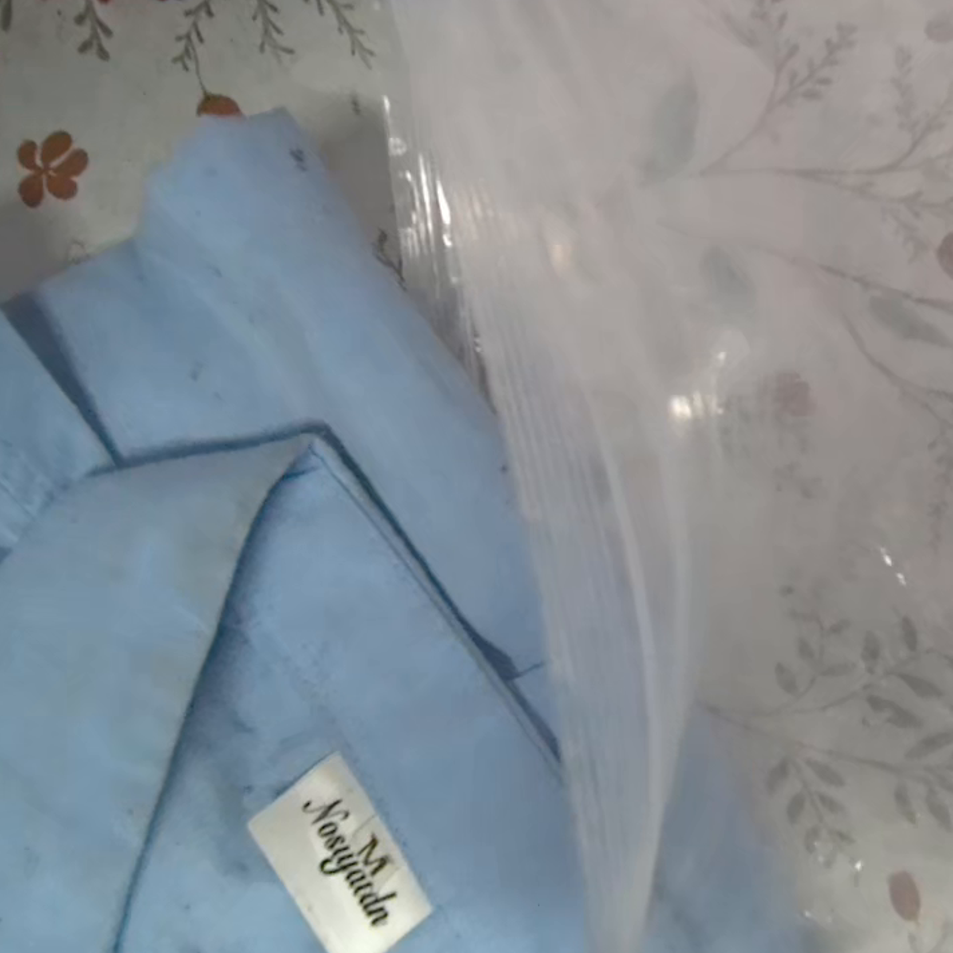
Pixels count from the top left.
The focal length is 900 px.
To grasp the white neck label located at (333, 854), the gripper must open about two centimetres.
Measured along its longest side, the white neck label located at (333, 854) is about three centimetres.
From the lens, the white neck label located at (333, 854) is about sixteen centimetres away.
